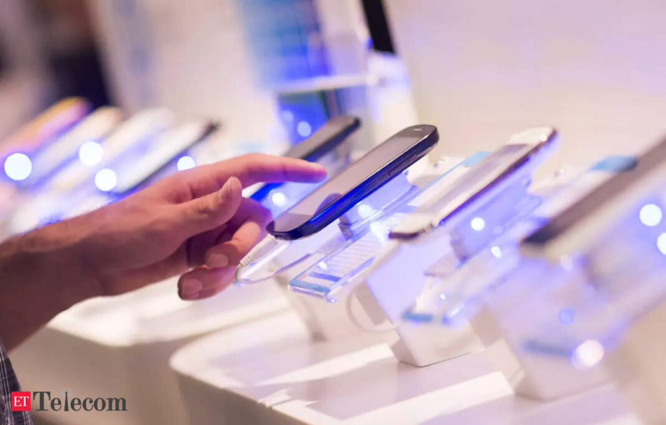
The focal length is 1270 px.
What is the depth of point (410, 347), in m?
0.73
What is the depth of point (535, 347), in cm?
64.3
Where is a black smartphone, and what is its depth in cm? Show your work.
Position in the image: (355, 183)
Edge pixels: (276, 236), (436, 127)
Size in the image = sqrt((436 - 276)**2 + (236 - 127)**2) = 194 px
Physical size ~ 11.0 cm
Distance from the camera = focal length * physical size / size in the image = 1270 * 11.0 / 194 = 72.0 cm
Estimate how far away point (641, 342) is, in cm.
63.0
